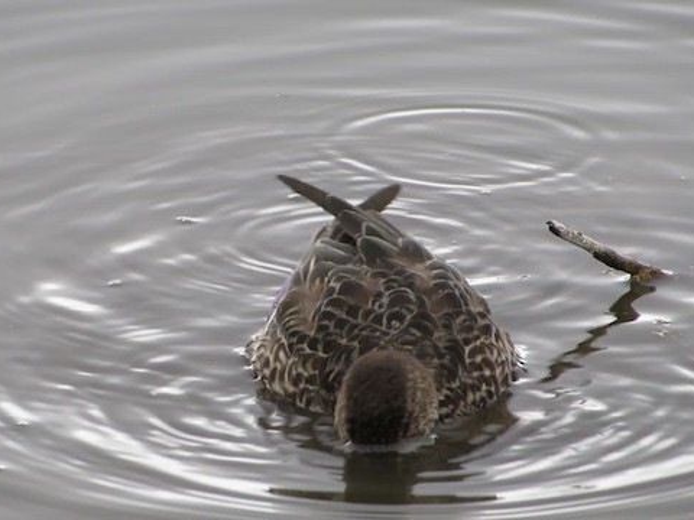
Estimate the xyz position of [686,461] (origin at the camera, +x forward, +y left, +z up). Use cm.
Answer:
(982, -163, -97)

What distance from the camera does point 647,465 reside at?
9.81 meters

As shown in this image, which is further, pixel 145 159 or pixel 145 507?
pixel 145 159

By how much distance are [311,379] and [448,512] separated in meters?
1.45

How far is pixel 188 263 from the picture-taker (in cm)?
1230

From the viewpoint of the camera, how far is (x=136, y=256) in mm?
12381

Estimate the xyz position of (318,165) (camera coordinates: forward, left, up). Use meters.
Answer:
(13.60, 0.19, 0.63)

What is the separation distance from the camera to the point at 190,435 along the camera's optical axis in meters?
10.3

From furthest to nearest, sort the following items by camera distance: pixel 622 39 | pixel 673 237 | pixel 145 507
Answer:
pixel 622 39 > pixel 673 237 > pixel 145 507

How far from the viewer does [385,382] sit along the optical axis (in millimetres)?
10100

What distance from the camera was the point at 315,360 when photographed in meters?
10.7

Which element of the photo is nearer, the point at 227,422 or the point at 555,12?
the point at 227,422

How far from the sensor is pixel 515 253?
1231 cm

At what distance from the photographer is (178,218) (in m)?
12.9

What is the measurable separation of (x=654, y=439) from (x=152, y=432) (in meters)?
2.50

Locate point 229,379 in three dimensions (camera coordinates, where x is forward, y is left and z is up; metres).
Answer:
(11.08, 0.64, -0.64)

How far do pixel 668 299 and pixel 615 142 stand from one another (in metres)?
2.17

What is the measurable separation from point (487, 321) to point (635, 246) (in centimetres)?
177

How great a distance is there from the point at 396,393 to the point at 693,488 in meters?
1.54

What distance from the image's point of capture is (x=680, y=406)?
34.3ft

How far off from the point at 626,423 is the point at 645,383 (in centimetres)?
57

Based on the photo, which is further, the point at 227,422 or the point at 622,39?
the point at 622,39

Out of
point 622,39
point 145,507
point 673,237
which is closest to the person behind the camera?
point 145,507
